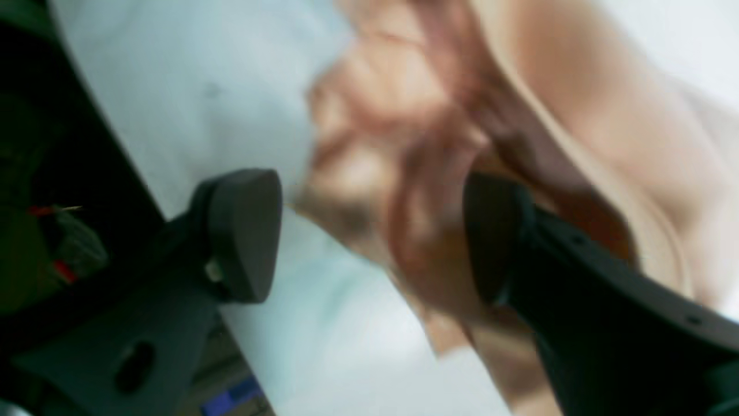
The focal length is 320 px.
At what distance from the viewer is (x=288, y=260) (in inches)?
9.19

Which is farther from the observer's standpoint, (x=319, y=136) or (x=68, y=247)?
(x=68, y=247)

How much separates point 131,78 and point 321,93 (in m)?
0.181

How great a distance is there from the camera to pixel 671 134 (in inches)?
7.21

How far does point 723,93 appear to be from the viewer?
0.178 metres

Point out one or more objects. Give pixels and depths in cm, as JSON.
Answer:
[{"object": "T-shirt", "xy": [519, 104], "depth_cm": 16.9}]

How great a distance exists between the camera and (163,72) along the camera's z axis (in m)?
0.269

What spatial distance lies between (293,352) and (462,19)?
25.9 centimetres

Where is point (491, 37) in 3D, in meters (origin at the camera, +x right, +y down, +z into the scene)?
(0.077, -0.109, 0.201)

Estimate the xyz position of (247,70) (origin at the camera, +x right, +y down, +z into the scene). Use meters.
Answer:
(-0.098, -0.110, 0.252)

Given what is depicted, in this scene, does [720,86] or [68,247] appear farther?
[68,247]

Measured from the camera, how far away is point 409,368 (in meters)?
0.207

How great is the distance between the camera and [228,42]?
0.257m

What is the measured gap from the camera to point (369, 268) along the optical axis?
220 millimetres

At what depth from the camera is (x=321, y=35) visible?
0.791ft

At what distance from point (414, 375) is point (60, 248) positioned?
70.9cm

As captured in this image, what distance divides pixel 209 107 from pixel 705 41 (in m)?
0.337
